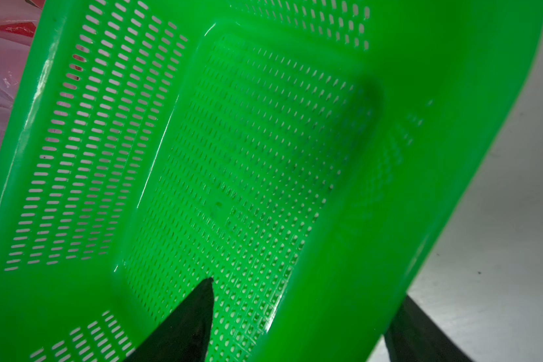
alignment offset from the tool axis to the bright green perforated tray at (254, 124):
Left 4.0 cm, then up 2.9 cm
measured depth of the bright green perforated tray:
19.8 cm
